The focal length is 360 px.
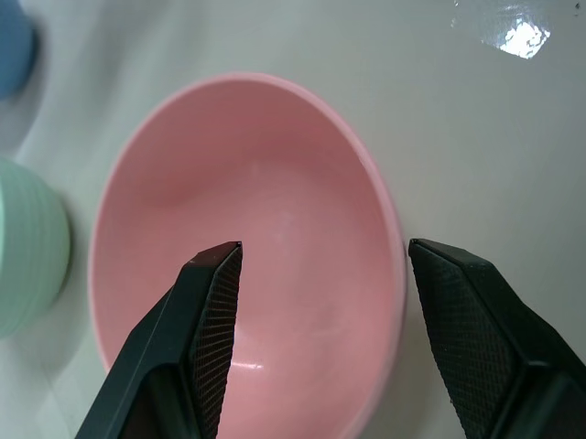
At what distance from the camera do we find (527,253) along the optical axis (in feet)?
0.408

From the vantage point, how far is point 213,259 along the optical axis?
8.2 centimetres

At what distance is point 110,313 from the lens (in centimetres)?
17.0

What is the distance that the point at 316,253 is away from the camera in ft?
0.512

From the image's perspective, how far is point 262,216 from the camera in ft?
0.558

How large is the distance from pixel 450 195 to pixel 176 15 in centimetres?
20.5

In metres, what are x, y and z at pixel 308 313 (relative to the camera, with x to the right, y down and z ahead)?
(0.006, 0.040, 0.157)

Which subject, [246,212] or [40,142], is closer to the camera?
[246,212]

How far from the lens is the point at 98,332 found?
165 millimetres

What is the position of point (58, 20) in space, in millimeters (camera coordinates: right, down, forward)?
(-203, -173, 307)

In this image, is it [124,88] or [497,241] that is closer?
[497,241]

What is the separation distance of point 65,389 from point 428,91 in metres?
0.311

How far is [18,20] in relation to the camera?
0.324 m

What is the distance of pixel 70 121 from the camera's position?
0.932 ft

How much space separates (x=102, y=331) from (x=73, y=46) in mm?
249

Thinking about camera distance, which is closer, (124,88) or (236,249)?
(236,249)

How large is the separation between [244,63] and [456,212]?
0.435 feet

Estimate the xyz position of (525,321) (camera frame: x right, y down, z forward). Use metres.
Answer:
(0.040, 0.018, 0.062)

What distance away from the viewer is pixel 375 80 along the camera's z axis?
0.154m

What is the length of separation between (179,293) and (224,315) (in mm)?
14

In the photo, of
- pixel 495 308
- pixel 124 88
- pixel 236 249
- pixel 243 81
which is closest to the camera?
pixel 495 308

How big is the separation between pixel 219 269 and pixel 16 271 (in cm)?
23.1

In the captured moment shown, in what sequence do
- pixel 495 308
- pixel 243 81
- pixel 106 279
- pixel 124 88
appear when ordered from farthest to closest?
pixel 124 88 > pixel 106 279 > pixel 243 81 > pixel 495 308
